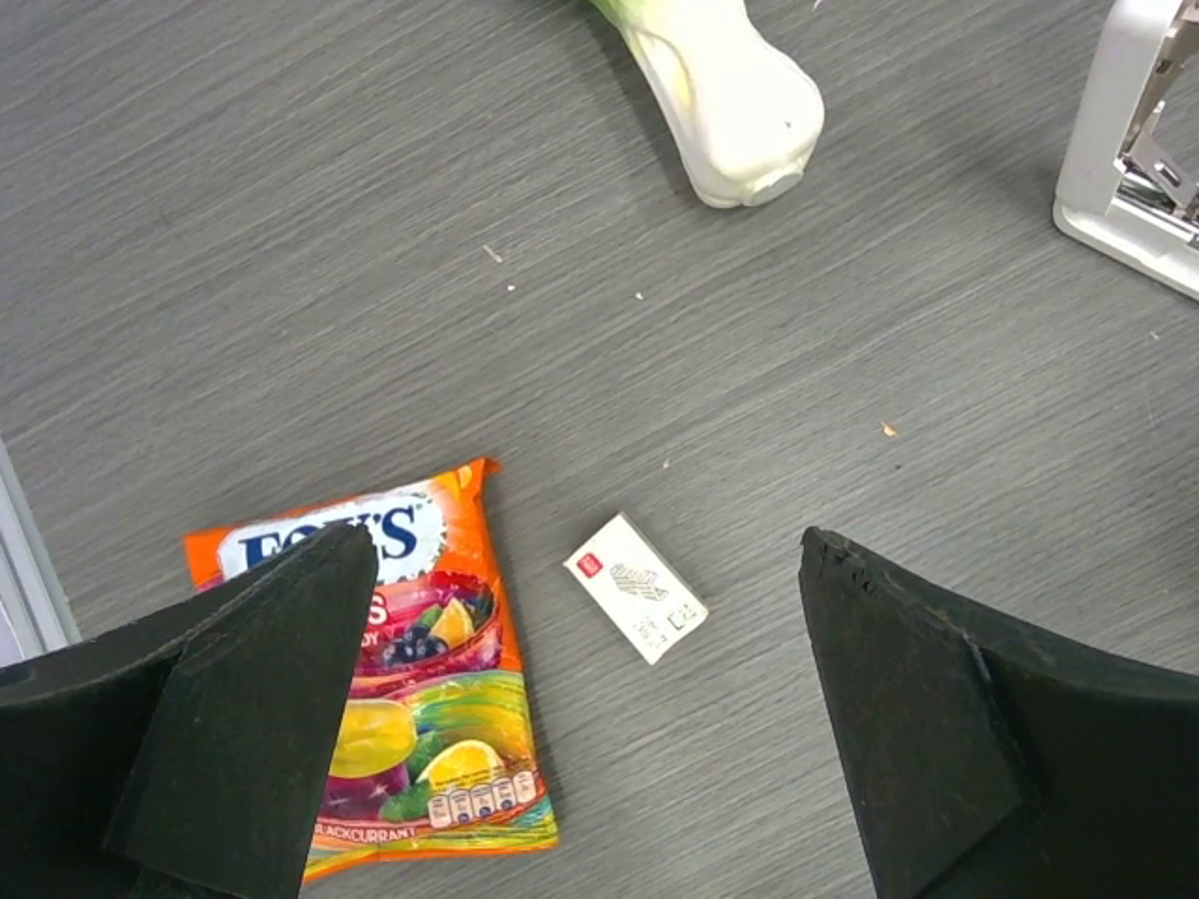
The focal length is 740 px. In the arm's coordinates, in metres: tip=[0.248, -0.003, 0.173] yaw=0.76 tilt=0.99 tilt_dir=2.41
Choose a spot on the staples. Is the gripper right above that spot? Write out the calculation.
Staples: at (637, 590)
Going straight down, the gripper lands at: (629, 538)
Error right in the image ≈ 0.003 m
Error up in the image ≈ -0.020 m
Image right, in the arm's axes = (cos(yaw), sin(yaw)) = (cos(0.76), sin(0.76)) = (0.725, 0.689)
Image up, in the arm's axes = (-sin(yaw), cos(yaw)) = (-0.689, 0.725)
Move = error right × image right + error up × image up = 0.003 × (0.725, 0.689) + (-0.020) × (-0.689, 0.725) = (0.016, -0.012) m
Target = tip + move = (0.248, -0.003) + (0.016, -0.012) = (0.264, -0.015) m
Distance to move = √(0.016² + (-0.012)²) = 0.02000 m
Lined up (within 0.02 m)? 0.02000 ≥ 0.02, so no
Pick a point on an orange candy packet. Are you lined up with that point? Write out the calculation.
Orange candy packet: at (384, 677)
Going straight down, the gripper lands at: (629, 538)
Error right in the image ≈ -0.093 m
Error up in the image ≈ -0.053 m
Image right, in the arm's axes = (cos(yaw), sin(yaw)) = (cos(0.76), sin(0.76)) = (0.725, 0.689)
Image up, in the arm's axes = (-sin(yaw), cos(yaw)) = (-0.689, 0.725)
Move = error right × image right + error up × image up = -0.093 × (0.725, 0.689) + (-0.053) × (-0.689, 0.725) = (-0.031, -0.103) m
Target = tip + move = (0.248, -0.003) + (-0.031, -0.103) = (0.217, -0.106) m
Distance to move = √((-0.031)² + (-0.103)²) = 0.108 m
Lined up (within 0.02 m)? 0.108 ≥ 0.02, so no
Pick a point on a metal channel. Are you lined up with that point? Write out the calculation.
Metal channel: at (1141, 158)
Going straight down, the gripper lands at: (629, 538)
Error right in the image ≈ 0.184 m
Error up in the image ≈ 0.133 m
Image right, in the arm's axes = (cos(yaw), sin(yaw)) = (cos(0.76), sin(0.76)) = (0.725, 0.689)
Image up, in the arm's axes = (-sin(yaw), cos(yaw)) = (-0.689, 0.725)
Move = error right × image right + error up × image up = 0.184 × (0.725, 0.689) + 0.133 × (-0.689, 0.725) = (0.042, 0.223) m
Target = tip + move = (0.248, -0.003) + (0.042, 0.223) = (0.290, 0.220) m
Distance to move = √(0.042² + 0.223²) = 0.227 m
Lined up (within 0.02 m)? 0.227 ≥ 0.02, so no
